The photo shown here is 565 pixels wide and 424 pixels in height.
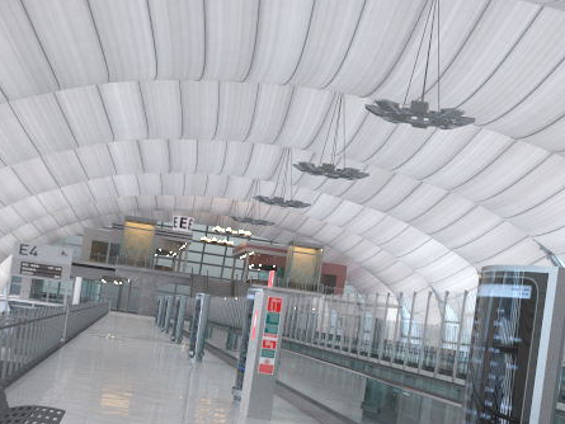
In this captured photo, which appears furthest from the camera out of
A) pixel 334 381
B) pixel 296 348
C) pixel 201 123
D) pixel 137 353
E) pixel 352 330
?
pixel 201 123

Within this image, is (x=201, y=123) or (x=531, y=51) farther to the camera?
(x=201, y=123)

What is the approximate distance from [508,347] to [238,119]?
5887cm

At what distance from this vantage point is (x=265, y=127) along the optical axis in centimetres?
6507

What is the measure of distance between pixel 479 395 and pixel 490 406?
0.49ft

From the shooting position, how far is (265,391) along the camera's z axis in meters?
16.0

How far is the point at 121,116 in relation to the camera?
6297cm

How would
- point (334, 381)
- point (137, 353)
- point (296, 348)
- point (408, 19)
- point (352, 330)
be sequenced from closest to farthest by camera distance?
point (334, 381) < point (352, 330) < point (296, 348) < point (137, 353) < point (408, 19)

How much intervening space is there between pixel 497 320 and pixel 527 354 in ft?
1.08

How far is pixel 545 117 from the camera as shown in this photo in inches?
1895

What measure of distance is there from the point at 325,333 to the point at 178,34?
829 inches

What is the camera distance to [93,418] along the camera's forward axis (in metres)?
13.3

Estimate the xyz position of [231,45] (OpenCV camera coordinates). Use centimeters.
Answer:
(-196, -654, 4546)

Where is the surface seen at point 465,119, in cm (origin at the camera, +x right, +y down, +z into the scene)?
(651, -327, 4009)

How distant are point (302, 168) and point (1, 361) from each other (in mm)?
43002

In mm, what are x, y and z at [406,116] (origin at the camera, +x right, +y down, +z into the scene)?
(4436, -3394, 40208)

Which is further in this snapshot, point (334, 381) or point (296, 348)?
point (296, 348)

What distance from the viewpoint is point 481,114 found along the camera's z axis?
49977 millimetres

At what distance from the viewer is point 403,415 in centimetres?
1233

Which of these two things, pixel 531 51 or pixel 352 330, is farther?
pixel 531 51

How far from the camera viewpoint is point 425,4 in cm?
4259

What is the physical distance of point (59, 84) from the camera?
47.8m

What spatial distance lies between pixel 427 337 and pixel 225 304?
3780 centimetres
